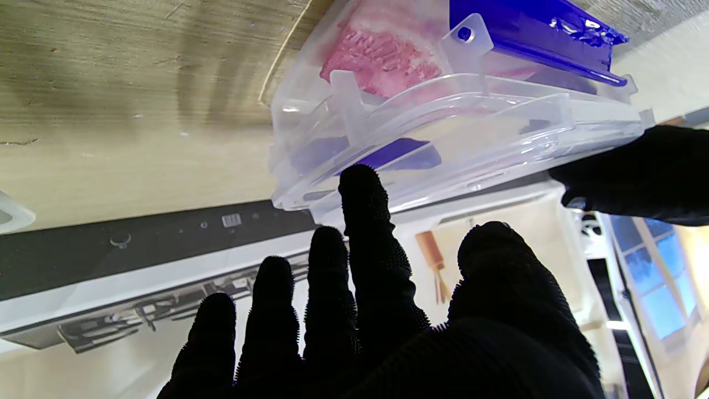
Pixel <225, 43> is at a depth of 13.4 cm.
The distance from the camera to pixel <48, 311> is 32.4 cm.
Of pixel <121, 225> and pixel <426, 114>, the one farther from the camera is pixel <121, 225>.
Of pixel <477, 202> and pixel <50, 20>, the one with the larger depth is pixel <477, 202>.
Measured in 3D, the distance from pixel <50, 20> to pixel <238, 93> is 8.3 cm.
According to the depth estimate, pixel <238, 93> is 17.5 cm from the camera.
